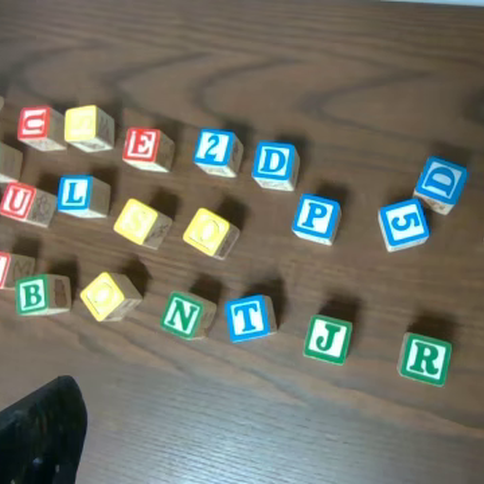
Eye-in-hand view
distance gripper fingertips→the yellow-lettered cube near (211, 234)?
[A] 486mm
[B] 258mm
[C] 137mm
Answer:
[B] 258mm
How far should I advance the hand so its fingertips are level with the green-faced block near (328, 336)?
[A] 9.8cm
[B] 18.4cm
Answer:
[B] 18.4cm
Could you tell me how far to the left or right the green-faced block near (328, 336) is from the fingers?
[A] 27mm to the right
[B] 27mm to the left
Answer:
[A] 27mm to the right
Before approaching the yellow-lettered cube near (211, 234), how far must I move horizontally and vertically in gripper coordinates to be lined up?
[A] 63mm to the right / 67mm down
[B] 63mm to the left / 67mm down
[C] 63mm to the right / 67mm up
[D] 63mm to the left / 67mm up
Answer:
[B] 63mm to the left / 67mm down
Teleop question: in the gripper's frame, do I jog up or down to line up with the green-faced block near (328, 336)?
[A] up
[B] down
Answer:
[B] down
